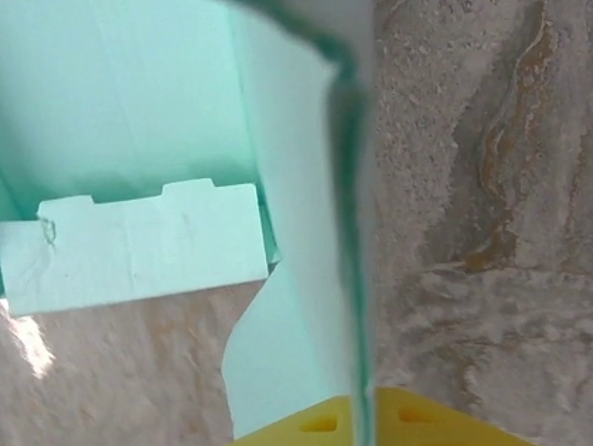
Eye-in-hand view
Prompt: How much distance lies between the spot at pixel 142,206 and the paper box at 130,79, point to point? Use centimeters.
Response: around 5 centimeters

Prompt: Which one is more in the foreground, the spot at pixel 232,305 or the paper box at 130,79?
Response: the paper box at 130,79

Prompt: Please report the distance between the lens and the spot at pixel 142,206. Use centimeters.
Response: around 22 centimeters

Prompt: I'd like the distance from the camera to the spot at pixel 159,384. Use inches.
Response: around 10 inches

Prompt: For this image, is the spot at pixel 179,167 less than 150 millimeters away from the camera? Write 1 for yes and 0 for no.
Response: 0

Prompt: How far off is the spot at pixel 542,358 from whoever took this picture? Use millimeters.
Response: around 285 millimeters

